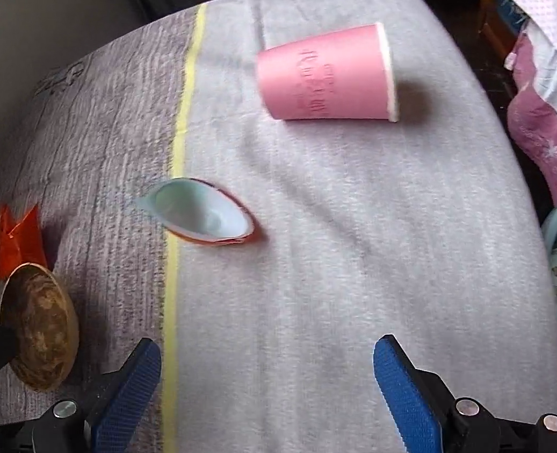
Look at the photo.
Operator: Looking at this photo, is the pink paper cup located at [327, 76] or the small empty jelly cup located at [201, 220] farther from where the picture was taken?
A) the small empty jelly cup
B) the pink paper cup
Robot: A
Operator: Looking at this photo, is the surface at [270, 129] or the surface at [377, 86] farther from where the picture was taken?
A) the surface at [270, 129]
B) the surface at [377, 86]
Robot: A
Operator: Looking at this photo, is the surface at [469, 181] or the surface at [101, 249] farther from where the picture was taken?
A) the surface at [101, 249]
B) the surface at [469, 181]
Robot: A
